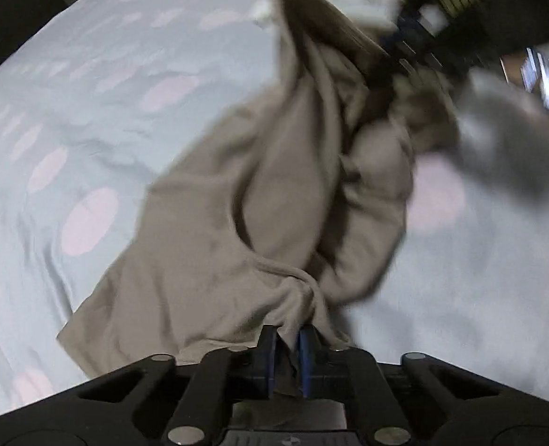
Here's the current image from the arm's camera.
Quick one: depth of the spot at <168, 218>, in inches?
Approximately 8.7 in
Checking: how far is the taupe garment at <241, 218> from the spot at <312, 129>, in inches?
Approximately 2.8 in
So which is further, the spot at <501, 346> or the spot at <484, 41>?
The spot at <501, 346>
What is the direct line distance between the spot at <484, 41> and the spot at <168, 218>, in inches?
Approximately 8.1 in
